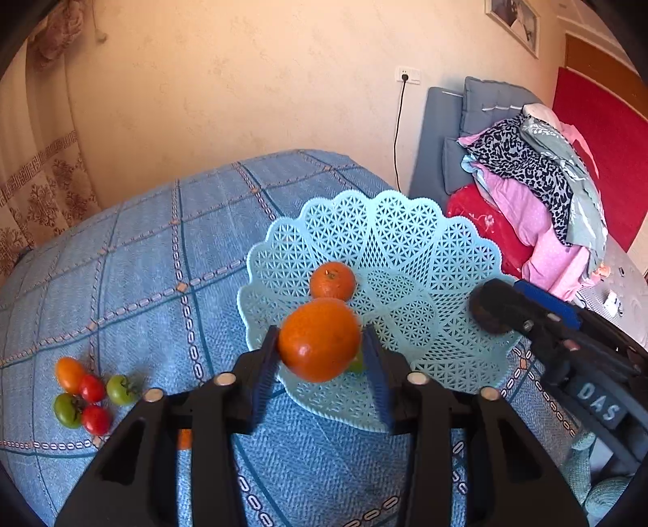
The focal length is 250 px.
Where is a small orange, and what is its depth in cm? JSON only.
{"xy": [318, 343], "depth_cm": 9.9}
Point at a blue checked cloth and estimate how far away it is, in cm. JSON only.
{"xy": [187, 231], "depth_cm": 28.8}
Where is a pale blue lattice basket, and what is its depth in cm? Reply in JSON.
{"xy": [417, 262], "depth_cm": 23.9}
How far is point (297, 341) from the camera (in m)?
0.100
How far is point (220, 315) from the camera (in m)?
0.208
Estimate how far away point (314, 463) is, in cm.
13.2
